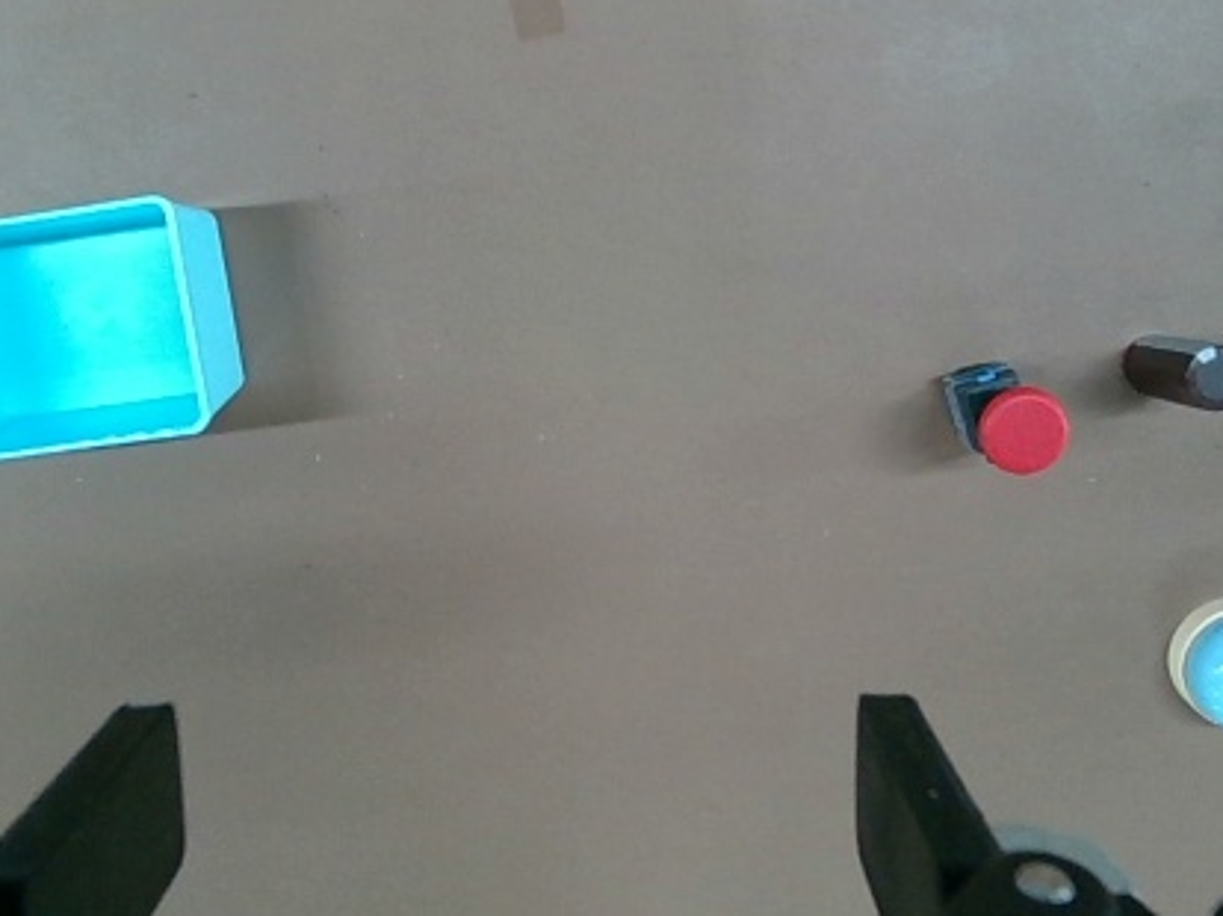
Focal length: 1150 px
Does the red button measure less than 19 mm in width?
Answer:
no
In the picture, would the dark stubby cylinder be moved right or left to get to the blue bin located at (45, 332)?
Answer:
left
To end up at the red button, should the blue bin located at (45, 332) be nudged left or right?
Answer:
right
